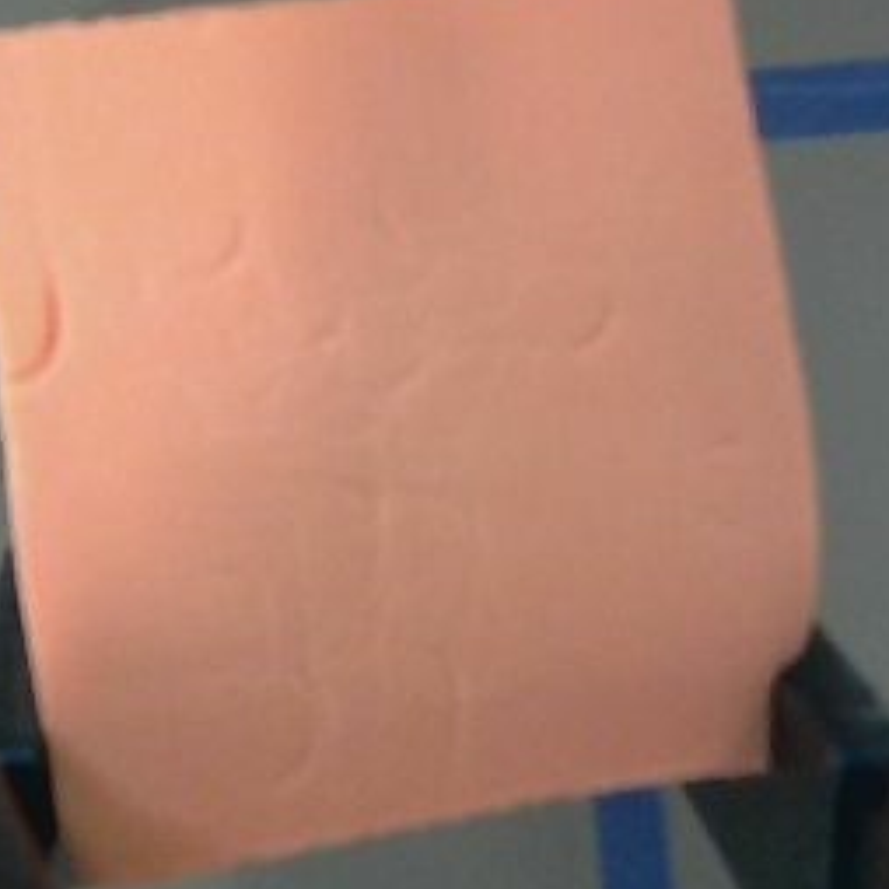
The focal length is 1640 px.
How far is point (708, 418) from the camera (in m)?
0.125
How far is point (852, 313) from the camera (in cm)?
22.0
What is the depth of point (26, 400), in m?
0.121
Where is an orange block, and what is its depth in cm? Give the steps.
Position in the image: (390, 313)
Edge pixels: (10, 466), (790, 335)
Size in the image = sqrt((790 - 10)^2 + (466 - 335)^2) = 791 px
True size ≈ 6.0 cm
Distance from the camera = focal length * true size / size in the image = 1640 * 6.0 / 791 = 12.4 cm
